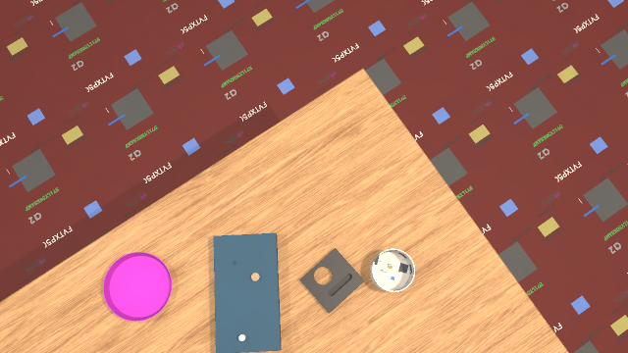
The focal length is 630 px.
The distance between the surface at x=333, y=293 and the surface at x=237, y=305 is 16.6 centimeters.
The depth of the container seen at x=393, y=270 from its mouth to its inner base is 4.8 centimeters.
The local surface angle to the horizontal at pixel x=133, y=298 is 0°.
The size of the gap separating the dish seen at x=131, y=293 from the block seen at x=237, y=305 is 7.4 centimeters.
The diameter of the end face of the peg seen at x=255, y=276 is 1.4 centimeters.
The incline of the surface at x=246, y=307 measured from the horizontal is 0°.
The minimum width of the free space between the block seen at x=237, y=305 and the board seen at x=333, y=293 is 3.7 centimeters.
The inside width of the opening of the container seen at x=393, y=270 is 6.9 centimeters.
